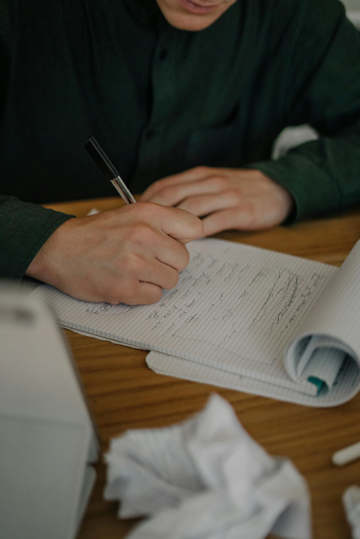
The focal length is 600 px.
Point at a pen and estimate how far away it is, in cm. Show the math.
Location: (108, 170)
Opposite edges: (88, 140), (132, 203)
Span in the image = sqrt((132 - 88)^2 + (203 - 140)^2) = 77 px
True span ≈ 6.2 cm
Depth = focal length * true span / span in the image = 600 * 6.2 / 77 = 48.3 cm
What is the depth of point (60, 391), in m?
0.294
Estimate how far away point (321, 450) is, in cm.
34.1
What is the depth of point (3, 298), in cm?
26.9
